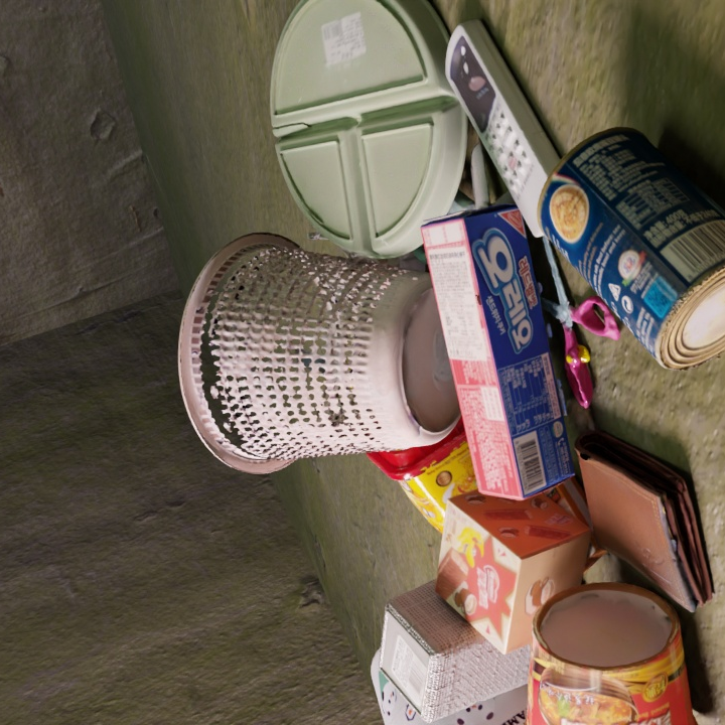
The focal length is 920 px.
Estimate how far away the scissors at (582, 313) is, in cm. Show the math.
Opposite edges: (543, 237), (591, 403)
Actual size across the line of sight ≈ 12.2 cm
Size in pixels = √((591 - 543)² + (403 - 237)²) = 173 px
Depth = focal length × actual size / size in pixels = 920 × 12.2 / 173 = 64.9 cm
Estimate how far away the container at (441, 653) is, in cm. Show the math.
Opposite edges: (375, 655), (530, 655)
Actual size across the line of sight ≈ 13.2 cm
Size in pixels = 530 - 375 = 155 px
Depth = focal length × actual size / size in pixels = 920 × 13.2 / 155 = 78.3 cm
